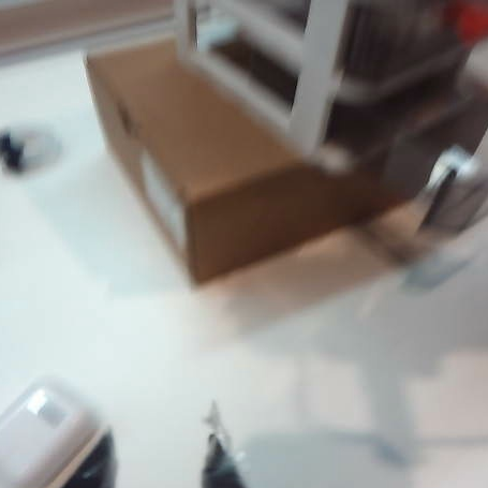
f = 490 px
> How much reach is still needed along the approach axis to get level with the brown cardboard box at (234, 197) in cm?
19.8 cm.
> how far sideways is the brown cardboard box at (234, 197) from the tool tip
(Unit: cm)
Right 2.2 cm.
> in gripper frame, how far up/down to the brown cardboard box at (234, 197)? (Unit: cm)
Down 2.6 cm.
